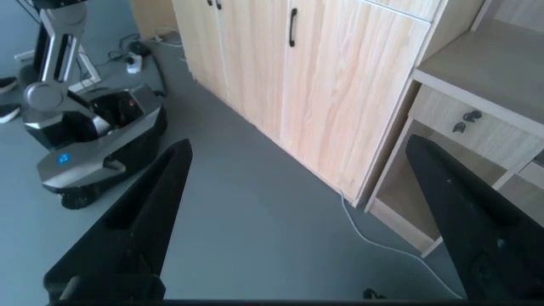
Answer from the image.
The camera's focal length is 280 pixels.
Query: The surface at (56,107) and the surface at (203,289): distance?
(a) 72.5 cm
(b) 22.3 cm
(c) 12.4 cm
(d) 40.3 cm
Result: a
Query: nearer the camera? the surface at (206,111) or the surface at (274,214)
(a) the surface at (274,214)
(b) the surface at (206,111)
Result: a
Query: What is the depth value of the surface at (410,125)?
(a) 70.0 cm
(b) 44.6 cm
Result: a
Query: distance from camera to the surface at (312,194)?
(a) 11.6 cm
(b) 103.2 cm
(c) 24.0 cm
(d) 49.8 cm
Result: b
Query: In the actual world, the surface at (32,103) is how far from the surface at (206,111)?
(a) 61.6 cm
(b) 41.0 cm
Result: a
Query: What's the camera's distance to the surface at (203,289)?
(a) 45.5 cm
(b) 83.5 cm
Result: b
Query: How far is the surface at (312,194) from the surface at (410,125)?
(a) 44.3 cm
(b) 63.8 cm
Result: a
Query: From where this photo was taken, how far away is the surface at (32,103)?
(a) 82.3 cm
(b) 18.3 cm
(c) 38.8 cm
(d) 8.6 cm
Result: a
